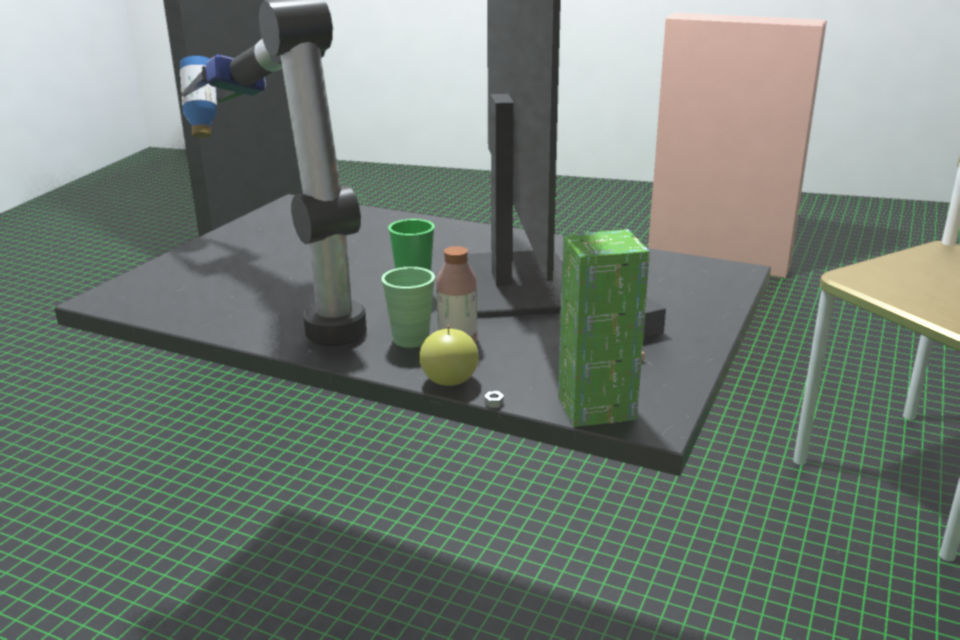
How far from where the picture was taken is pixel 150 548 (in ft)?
6.09

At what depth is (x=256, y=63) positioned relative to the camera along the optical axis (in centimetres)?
137.0

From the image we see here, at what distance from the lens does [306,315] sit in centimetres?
121.3

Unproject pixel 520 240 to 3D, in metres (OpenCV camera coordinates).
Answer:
(0.069, -0.134, 1.551)

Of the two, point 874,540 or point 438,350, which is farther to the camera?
point 874,540

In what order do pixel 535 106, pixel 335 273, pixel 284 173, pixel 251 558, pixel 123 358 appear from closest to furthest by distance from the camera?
pixel 535 106 < pixel 335 273 < pixel 251 558 < pixel 123 358 < pixel 284 173

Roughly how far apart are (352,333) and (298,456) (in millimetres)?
1022

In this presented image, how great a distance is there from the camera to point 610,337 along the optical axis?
3.224 feet

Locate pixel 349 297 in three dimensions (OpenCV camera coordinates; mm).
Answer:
(-172, -30, 1211)

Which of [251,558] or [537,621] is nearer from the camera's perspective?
[537,621]

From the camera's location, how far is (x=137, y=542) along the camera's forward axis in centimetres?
187.5

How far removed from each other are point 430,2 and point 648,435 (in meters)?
3.35

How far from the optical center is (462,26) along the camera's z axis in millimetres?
3979

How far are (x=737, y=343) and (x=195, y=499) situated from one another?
1.29m

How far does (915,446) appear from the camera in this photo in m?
2.16

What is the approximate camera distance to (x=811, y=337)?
2.67m

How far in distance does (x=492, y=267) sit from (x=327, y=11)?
45.8 centimetres
